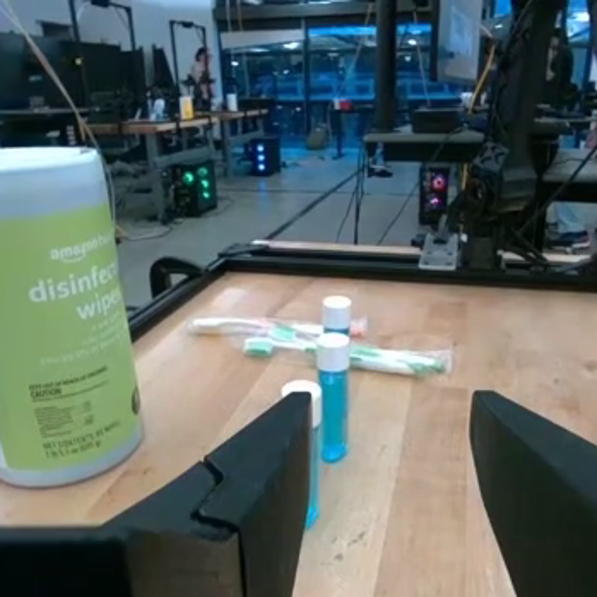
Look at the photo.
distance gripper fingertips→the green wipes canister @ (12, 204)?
about 0.292 m
